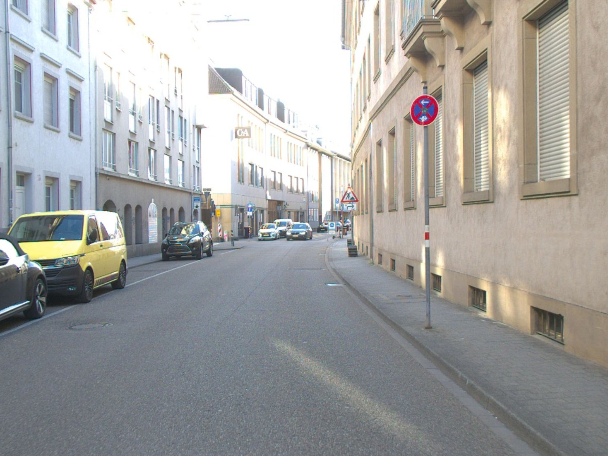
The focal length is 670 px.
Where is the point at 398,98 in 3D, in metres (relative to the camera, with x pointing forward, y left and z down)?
(18.33, -2.57, -3.37)

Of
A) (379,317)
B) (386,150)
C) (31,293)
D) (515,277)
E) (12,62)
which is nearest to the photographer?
(515,277)

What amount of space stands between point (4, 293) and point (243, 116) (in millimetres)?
55230

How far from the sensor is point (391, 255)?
65.6ft

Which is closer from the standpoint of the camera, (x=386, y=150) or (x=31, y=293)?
(x=31, y=293)

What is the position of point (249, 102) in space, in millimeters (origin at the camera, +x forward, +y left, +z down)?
(69046, 5610, -12465)

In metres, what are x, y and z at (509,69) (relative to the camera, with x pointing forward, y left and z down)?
(9.44, -2.87, -2.12)

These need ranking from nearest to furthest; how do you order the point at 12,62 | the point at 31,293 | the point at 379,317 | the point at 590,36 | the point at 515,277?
the point at 590,36 → the point at 515,277 → the point at 31,293 → the point at 379,317 → the point at 12,62

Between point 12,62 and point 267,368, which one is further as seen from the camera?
point 12,62

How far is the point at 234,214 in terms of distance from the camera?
2342 inches

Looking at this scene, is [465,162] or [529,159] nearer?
[529,159]

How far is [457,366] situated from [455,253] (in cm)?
552

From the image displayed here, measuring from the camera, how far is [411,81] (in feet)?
53.5

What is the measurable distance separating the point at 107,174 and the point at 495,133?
19798mm

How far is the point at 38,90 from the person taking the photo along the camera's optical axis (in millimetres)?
20168

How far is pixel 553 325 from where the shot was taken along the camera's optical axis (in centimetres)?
847

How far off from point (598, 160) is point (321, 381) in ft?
11.7

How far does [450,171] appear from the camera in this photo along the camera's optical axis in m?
12.7

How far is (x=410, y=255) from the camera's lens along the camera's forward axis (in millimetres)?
16734

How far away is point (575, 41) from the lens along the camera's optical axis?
7399 mm

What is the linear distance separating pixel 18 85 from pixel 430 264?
43.3 feet

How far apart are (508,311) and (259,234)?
170 feet

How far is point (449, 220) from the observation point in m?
12.8
